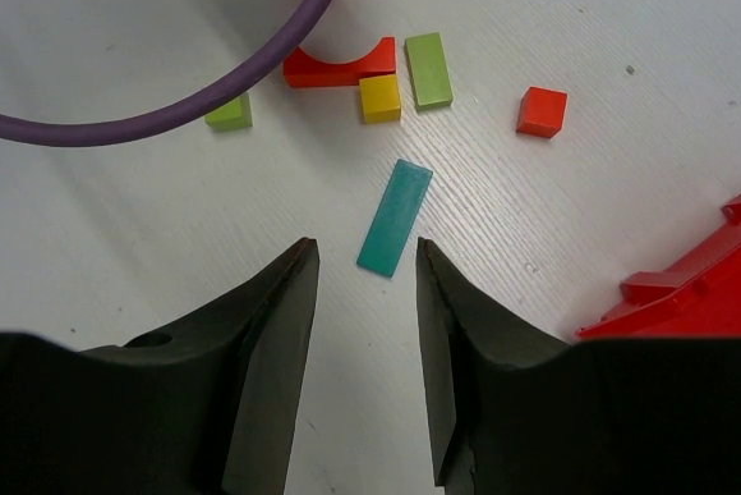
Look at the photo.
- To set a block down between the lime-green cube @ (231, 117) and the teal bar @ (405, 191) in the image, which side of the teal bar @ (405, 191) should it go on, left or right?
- Left
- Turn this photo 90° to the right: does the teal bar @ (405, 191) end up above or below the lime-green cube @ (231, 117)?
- Below
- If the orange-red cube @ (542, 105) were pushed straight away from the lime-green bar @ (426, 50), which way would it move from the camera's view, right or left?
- Right
